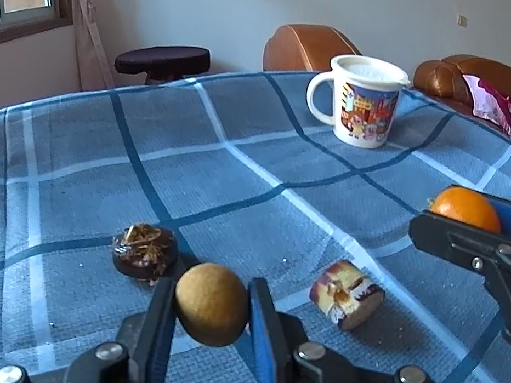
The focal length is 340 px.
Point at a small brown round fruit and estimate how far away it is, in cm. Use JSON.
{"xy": [213, 298], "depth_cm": 10.5}
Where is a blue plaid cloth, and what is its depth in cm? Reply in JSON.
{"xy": [2, 210], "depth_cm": 25.7}
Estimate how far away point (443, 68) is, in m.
1.853
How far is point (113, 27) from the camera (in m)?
2.203
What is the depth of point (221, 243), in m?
0.239
